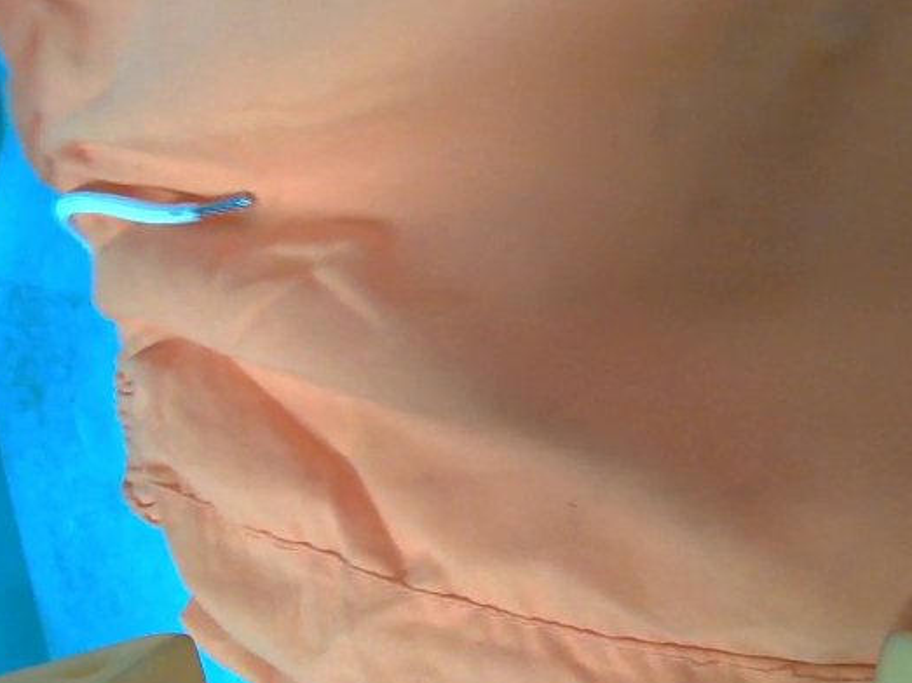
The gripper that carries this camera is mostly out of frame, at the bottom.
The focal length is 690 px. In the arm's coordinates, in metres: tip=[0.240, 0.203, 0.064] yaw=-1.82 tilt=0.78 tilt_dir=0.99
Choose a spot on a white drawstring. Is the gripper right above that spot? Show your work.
White drawstring: at (150, 209)
Where the gripper would land: (666, 587)
Error right in the picture ≈ -0.147 m
Error up in the picture ≈ 0.068 m
Picture right, in the arm's axes = (cos(yaw), sin(yaw)) = (cos(-1.82), sin(-1.82)) = (-0.247, -0.969)
Picture up, in the arm's axes = (-sin(yaw), cos(yaw)) = (0.969, -0.247)
Move = error right × picture right + error up × picture up = -0.147 × (-0.247, -0.969) + 0.068 × (0.969, -0.247) = (0.102, 0.126) m
Goal = tip + move = (0.240, 0.203) + (0.102, 0.126) = (0.342, 0.329) m
Length of the move = √(0.102² + 0.126²) = 0.162 m
Lined up (within 0.02 m)? 0.162 ≥ 0.02, so no
